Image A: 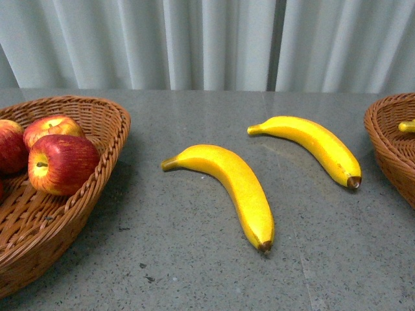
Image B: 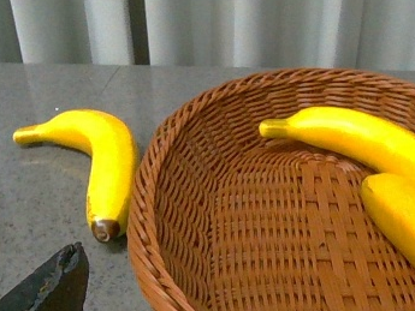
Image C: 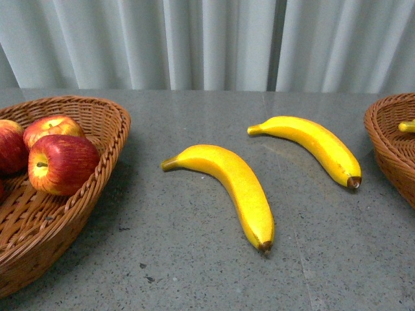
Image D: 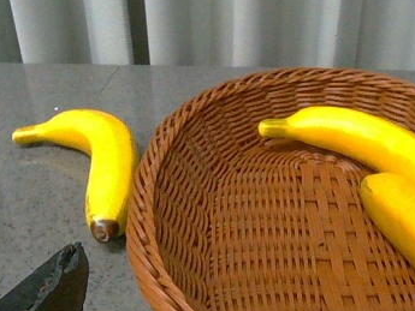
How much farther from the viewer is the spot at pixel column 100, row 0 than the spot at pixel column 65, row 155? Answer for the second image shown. 178 mm
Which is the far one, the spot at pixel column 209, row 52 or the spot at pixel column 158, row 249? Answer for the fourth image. the spot at pixel column 209, row 52
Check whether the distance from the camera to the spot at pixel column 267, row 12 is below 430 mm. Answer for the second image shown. no
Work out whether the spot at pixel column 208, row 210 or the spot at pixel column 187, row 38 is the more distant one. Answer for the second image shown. the spot at pixel column 187, row 38
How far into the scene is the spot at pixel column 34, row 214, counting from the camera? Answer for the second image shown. 372 mm
